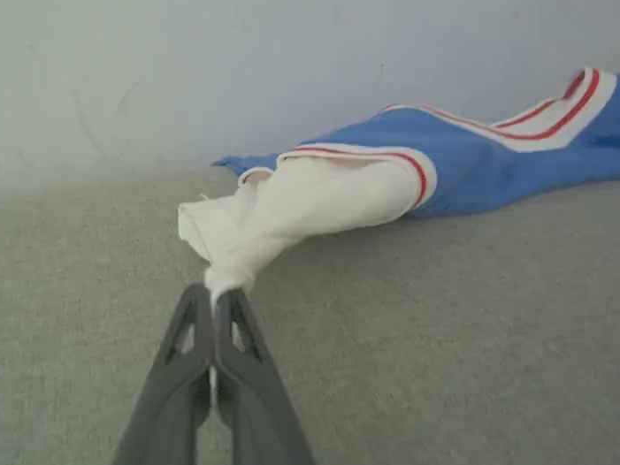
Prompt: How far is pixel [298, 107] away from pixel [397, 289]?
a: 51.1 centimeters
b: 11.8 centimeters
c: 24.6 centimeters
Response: c

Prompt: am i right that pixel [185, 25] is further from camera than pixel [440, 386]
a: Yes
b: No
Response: a

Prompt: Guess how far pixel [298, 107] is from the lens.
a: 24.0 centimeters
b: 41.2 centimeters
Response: b

